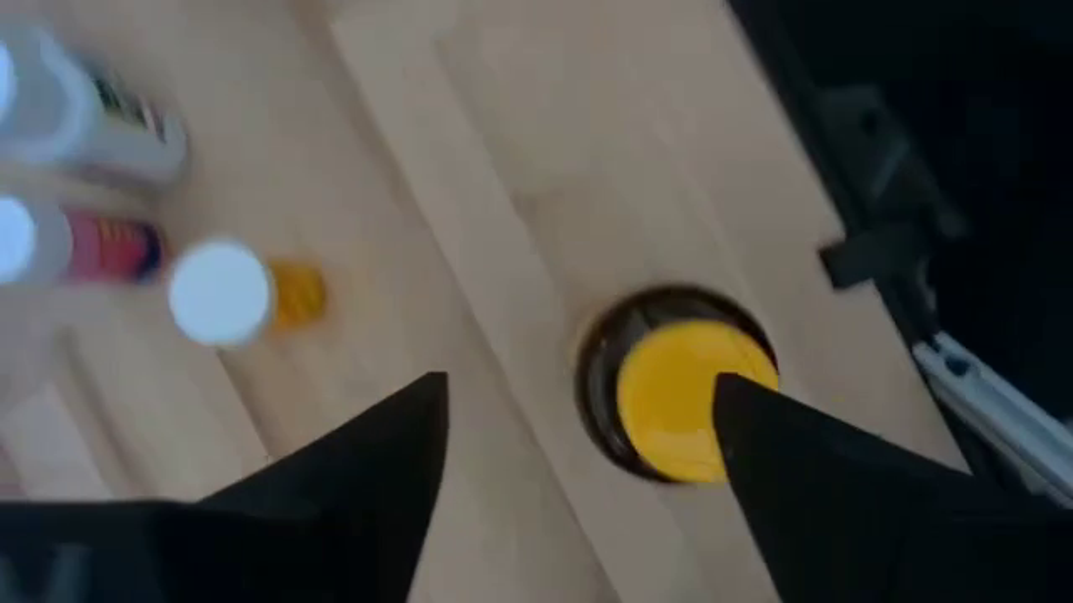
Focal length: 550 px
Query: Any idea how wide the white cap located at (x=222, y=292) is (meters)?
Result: About 0.046 meters, judging by the image.
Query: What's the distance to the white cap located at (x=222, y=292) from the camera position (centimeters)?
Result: Estimated at 23.3 centimeters.
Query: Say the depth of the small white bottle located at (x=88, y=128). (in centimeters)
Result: Roughly 23.9 centimeters from the viewpoint.
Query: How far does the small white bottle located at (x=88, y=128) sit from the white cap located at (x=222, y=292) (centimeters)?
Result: Approximately 9.7 centimeters.
